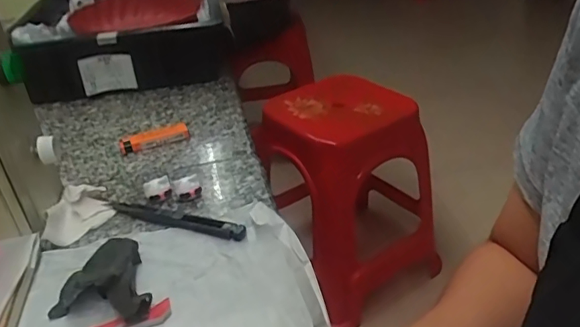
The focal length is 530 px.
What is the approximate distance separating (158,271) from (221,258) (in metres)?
0.051

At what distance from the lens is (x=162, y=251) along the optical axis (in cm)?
44.7

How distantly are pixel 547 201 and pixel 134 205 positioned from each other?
1.192 feet

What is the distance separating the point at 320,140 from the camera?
1.166 metres

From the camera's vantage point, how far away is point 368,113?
4.068 feet

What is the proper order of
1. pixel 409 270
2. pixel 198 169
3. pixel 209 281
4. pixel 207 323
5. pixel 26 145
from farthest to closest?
pixel 409 270, pixel 198 169, pixel 26 145, pixel 209 281, pixel 207 323

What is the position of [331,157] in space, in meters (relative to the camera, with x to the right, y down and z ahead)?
(0.089, -0.013, 1.134)

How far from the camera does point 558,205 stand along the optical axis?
0.272 m

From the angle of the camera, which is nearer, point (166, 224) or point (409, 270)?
point (166, 224)

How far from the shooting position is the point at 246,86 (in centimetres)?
211.7

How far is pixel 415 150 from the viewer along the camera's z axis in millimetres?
1318

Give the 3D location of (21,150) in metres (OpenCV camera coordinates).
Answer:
(-0.230, -0.012, 0.452)

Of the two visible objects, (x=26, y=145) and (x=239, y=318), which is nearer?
(x=239, y=318)

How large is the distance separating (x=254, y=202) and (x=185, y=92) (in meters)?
0.351

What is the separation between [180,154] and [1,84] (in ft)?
0.748

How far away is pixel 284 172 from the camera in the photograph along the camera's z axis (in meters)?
1.654

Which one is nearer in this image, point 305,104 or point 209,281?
point 209,281

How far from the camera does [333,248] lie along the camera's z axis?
119.9 cm

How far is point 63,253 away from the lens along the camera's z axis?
1.478ft

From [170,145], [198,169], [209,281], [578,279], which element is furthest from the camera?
[170,145]

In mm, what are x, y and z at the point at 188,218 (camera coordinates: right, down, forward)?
(-93, 50, 479)

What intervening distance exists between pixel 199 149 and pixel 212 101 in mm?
147
